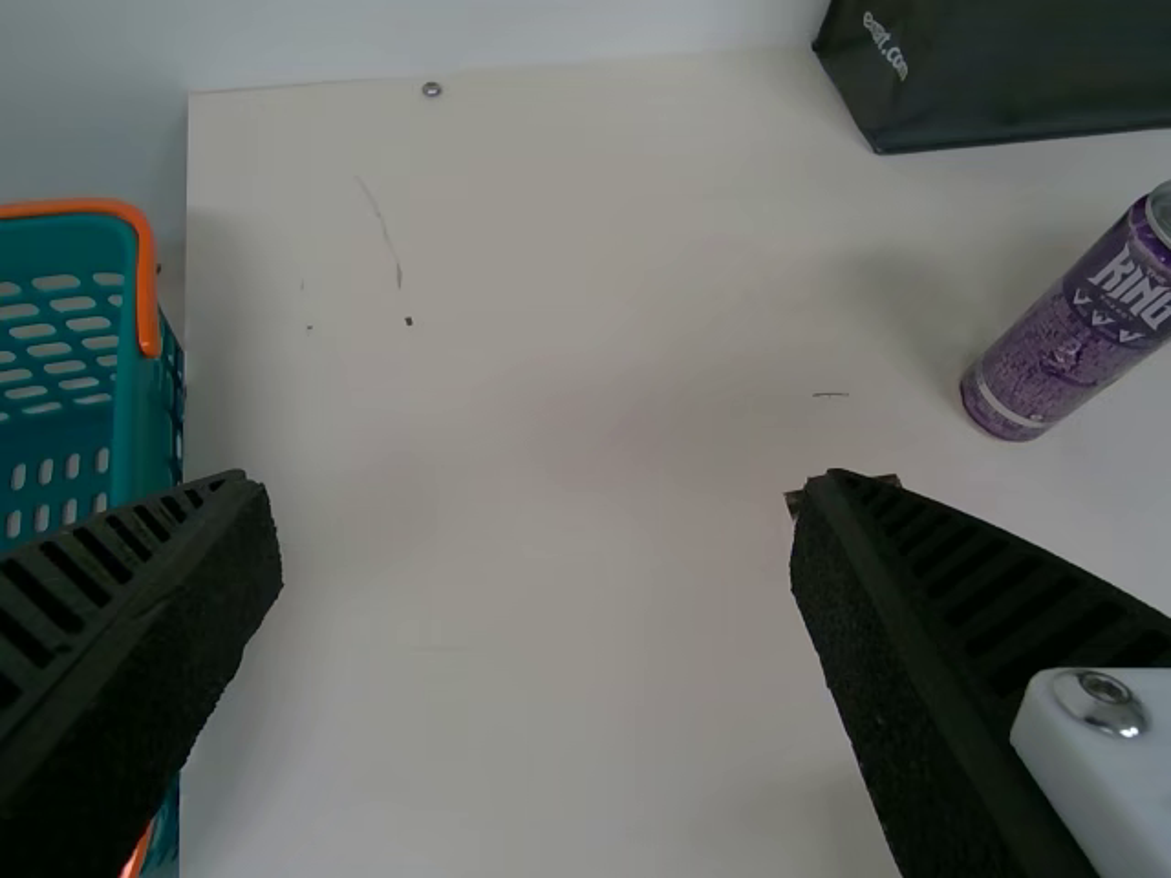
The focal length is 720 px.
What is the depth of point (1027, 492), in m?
0.407
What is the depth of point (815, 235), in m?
0.486
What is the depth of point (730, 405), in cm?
41.8
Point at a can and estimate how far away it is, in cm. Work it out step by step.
Location: (1082, 339)
Endpoints: (1054, 284), (1134, 364)
Size in pixels = sqrt((1134 - 1054)^2 + (364 - 284)^2) = 113 px
True size: about 5.3 cm
Depth = focal length * true size / size in pixels = 720 * 5.3 / 113 = 33.8 cm
